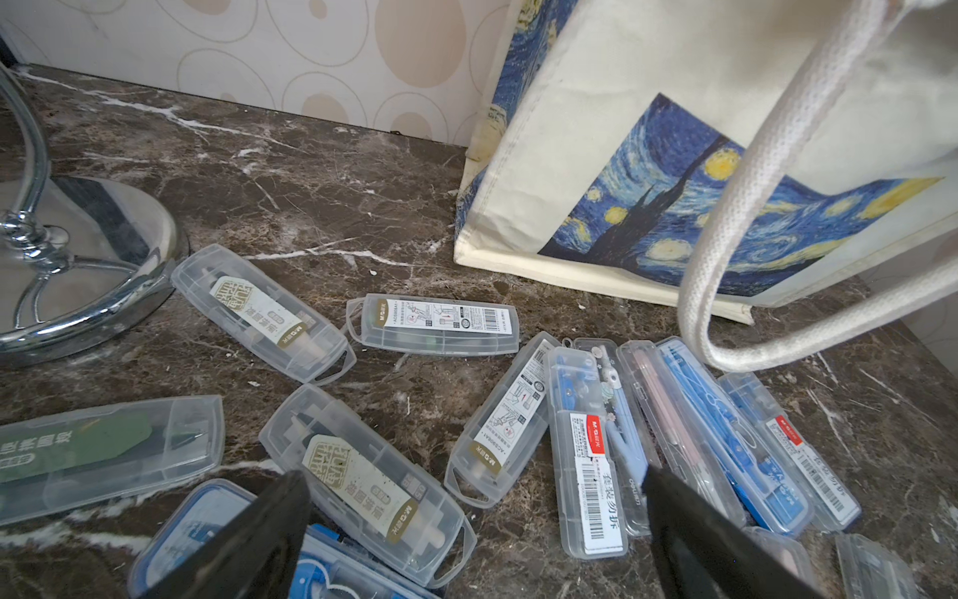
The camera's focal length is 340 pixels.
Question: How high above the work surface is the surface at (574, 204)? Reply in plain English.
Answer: It's 105 mm up.

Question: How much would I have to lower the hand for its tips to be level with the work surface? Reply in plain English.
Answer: The tips are 137 mm up.

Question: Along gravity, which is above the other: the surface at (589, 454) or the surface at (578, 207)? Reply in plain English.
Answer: It's the surface at (578, 207).

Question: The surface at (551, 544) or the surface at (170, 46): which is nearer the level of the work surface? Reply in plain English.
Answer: It's the surface at (551, 544).

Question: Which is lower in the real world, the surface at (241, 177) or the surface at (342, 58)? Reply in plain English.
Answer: The surface at (241, 177) is lower.

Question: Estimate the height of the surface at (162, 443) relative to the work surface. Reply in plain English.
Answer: Its height is 18 mm.

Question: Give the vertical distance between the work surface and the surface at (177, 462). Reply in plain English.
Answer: It's 16 mm up.

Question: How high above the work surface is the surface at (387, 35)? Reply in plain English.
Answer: Its height is 85 mm.

